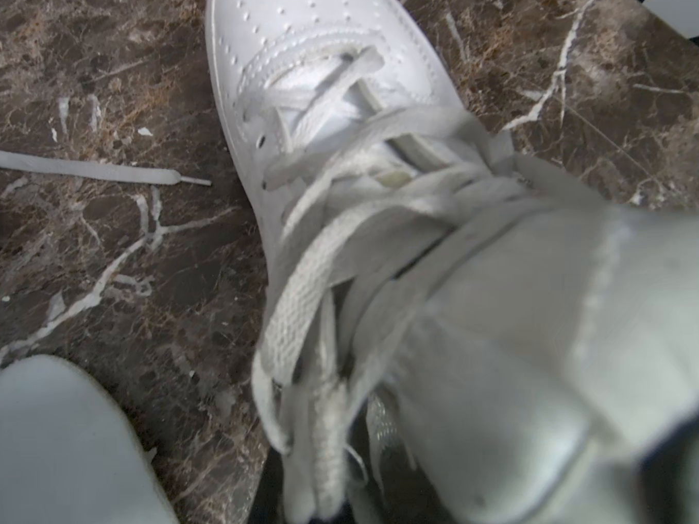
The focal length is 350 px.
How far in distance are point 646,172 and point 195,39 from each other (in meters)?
0.32

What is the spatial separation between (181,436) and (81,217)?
120 millimetres

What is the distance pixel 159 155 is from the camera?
0.612 feet

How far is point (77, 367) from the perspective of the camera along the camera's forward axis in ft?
0.47

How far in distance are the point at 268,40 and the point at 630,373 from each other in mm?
126

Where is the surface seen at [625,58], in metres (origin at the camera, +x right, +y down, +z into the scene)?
(0.205, -0.145, 0.302)

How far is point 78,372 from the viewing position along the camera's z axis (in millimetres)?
141

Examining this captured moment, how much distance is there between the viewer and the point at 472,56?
0.873ft

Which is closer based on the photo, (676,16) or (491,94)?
(491,94)

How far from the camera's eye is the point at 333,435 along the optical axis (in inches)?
2.51

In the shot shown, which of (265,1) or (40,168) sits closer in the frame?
(265,1)

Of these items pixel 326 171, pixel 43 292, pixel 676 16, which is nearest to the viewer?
pixel 326 171

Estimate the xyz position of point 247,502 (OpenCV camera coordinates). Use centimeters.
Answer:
(-4.8, 10.6, 15.8)

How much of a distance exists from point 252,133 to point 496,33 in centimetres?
24.7

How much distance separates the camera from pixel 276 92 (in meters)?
0.11

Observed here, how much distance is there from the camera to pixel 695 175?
285 mm

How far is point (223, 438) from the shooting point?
6.34 inches

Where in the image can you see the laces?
(315,281)
